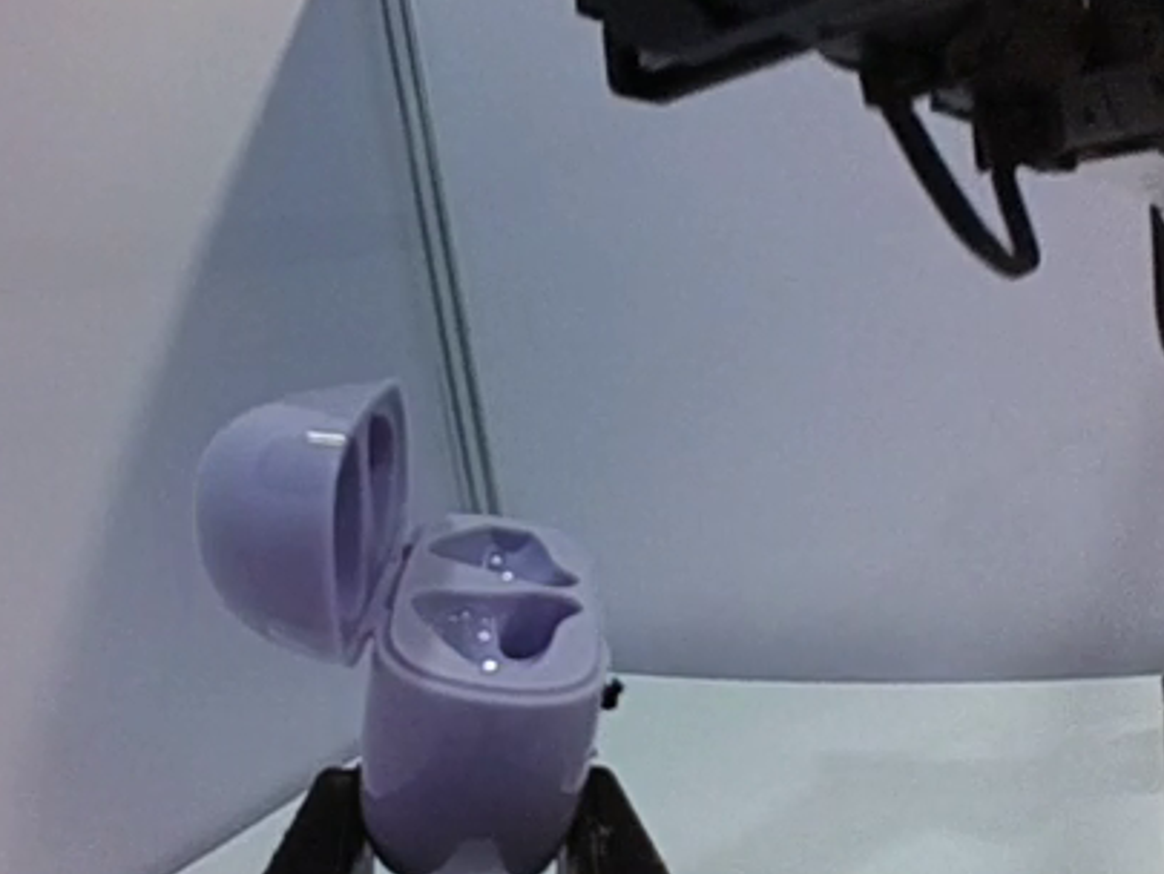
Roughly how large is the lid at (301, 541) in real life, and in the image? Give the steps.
Physical span ≈ 2.3 cm
Opposite edges: (301, 395), (301, 651)
Span in pixels = 651 - 395 = 256 px
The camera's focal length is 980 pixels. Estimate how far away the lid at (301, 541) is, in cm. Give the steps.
Depth = focal length × physical span / span in pixels = 980 × 2.3 / 256 = 8.8 cm
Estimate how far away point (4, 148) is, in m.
0.672
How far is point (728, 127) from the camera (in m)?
0.888
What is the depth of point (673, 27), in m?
0.172
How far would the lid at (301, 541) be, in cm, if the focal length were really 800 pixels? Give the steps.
Depth = focal length × physical span / span in pixels = 800 × 2.3 / 256 = 7.2 cm
